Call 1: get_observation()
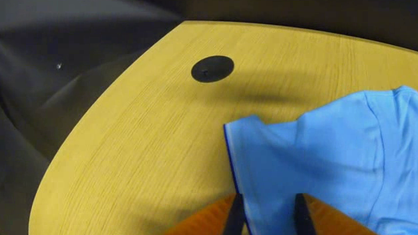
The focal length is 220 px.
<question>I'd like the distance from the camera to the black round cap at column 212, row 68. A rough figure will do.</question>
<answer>The camera is 27cm from the black round cap at column 212, row 68.</answer>
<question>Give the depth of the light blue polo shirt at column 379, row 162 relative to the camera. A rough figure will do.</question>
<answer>It's 13cm away.</answer>
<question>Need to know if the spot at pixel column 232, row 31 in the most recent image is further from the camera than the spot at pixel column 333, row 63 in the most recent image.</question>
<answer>Yes</answer>
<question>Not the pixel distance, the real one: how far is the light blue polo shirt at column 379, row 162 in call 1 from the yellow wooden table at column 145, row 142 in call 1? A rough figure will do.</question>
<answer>Around 22cm, point to point.</answer>
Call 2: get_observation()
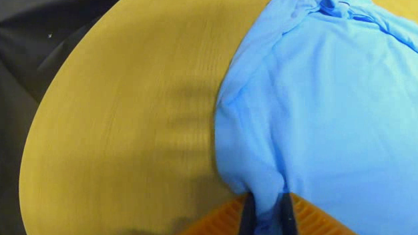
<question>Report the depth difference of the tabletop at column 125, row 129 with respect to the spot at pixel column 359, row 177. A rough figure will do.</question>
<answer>The tabletop at column 125, row 129 is 8cm farther back.</answer>
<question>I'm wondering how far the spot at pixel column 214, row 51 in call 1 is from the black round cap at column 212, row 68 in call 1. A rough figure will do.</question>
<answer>5cm or so.</answer>
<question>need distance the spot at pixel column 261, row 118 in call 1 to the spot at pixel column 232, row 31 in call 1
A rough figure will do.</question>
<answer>My estimate is 20cm.</answer>
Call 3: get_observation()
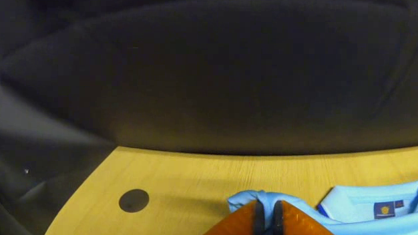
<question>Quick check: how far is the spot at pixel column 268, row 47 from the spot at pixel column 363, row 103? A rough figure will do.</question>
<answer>Close to 14cm.</answer>
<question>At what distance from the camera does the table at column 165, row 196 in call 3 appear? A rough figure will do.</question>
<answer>About 32cm.</answer>
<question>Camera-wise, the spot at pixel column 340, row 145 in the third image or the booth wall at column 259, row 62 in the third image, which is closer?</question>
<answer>The booth wall at column 259, row 62 in the third image sits closer.</answer>
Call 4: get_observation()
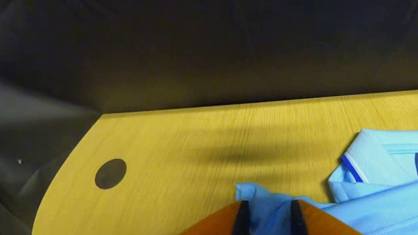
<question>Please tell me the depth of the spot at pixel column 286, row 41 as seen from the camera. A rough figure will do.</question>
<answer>17cm or so.</answer>
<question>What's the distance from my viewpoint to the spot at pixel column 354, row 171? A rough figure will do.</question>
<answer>Its depth is about 14cm.</answer>
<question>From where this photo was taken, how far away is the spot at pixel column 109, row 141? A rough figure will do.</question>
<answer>It's roughly 32cm from the lens.</answer>
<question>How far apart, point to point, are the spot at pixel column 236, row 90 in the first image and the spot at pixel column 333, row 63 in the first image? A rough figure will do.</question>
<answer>Best guess: 13cm.</answer>
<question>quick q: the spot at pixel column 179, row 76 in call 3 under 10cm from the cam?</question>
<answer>No</answer>
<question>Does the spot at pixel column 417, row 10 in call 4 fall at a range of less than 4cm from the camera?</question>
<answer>No</answer>
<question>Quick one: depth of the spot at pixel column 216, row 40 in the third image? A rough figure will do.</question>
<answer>Roughly 18cm.</answer>
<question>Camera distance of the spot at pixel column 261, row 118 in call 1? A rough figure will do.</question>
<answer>Estimated at 20cm.</answer>
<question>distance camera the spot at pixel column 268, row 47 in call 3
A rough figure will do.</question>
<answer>Close to 18cm.</answer>
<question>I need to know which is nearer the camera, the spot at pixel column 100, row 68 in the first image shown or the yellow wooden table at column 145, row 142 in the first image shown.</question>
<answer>The yellow wooden table at column 145, row 142 in the first image shown is nearer the lens.</answer>
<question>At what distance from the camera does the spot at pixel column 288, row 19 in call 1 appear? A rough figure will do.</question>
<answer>It's about 28cm away.</answer>
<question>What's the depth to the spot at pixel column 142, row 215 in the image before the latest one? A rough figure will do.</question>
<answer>Around 29cm.</answer>
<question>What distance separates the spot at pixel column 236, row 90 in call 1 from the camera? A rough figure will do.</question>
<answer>Somewhere near 23cm.</answer>
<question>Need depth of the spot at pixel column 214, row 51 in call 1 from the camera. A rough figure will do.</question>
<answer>Somewhere near 29cm.</answer>
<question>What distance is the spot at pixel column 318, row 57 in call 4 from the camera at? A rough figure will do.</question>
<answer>The depth is 18cm.</answer>
